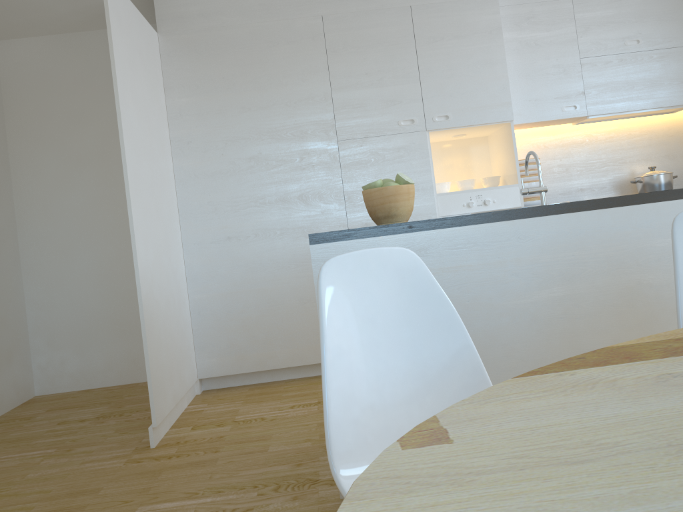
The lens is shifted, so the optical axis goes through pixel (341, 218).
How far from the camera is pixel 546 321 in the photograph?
214 cm

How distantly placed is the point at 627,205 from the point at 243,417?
223 cm

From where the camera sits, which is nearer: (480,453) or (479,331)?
(480,453)

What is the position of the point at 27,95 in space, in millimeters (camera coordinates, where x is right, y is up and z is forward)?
(-2387, 940, 4481)

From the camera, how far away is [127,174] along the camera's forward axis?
9.64 feet

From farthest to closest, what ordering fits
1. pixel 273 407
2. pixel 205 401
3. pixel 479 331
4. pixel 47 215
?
pixel 47 215 → pixel 205 401 → pixel 273 407 → pixel 479 331

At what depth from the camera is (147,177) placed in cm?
327

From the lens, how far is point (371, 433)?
1123 millimetres

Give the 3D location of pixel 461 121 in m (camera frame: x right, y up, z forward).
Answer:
(0.81, 0.65, 3.97)

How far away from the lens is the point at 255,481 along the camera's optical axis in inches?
92.6

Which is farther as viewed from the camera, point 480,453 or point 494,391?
point 494,391

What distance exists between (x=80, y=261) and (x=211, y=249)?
1257 millimetres

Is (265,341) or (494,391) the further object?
(265,341)

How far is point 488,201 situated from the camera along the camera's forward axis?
13.0ft

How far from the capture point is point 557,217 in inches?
84.7

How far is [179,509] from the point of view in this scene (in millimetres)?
2175

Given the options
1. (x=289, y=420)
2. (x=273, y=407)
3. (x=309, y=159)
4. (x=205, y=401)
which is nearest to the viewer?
(x=289, y=420)

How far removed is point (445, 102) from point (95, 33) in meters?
2.71

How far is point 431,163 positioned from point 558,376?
3.29 meters

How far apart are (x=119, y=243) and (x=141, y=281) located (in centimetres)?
169

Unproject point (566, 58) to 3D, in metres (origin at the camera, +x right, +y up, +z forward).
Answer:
(1.61, 1.14, 4.21)

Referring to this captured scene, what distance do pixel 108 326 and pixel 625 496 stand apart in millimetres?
4521

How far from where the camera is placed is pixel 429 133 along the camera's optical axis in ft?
13.3
